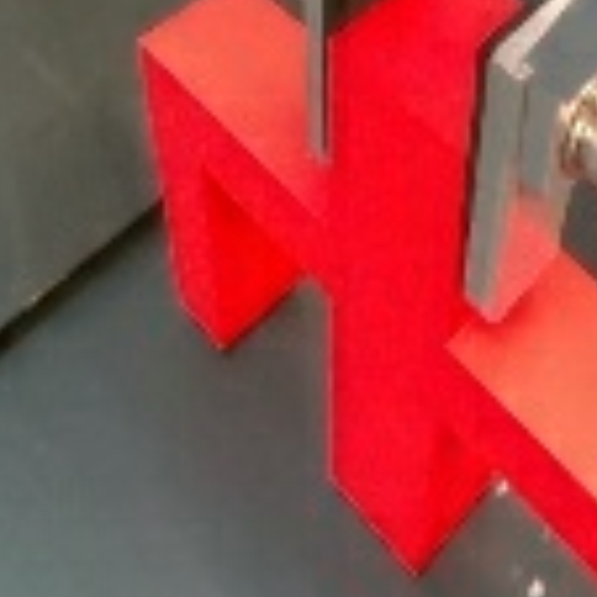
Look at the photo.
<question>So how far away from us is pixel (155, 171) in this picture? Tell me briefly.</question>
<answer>About 10.1 in from the camera.</answer>
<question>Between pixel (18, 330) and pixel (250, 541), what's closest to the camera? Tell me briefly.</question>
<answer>That would be pixel (250, 541).</answer>
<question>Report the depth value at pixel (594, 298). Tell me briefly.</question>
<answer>6.1 in.</answer>
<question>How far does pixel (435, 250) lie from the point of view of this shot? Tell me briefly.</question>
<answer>Around 5.6 in.</answer>
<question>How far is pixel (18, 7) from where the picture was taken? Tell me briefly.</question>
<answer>Estimated at 9.5 in.</answer>
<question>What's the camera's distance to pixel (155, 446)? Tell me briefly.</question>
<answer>Its depth is about 8.8 in.</answer>
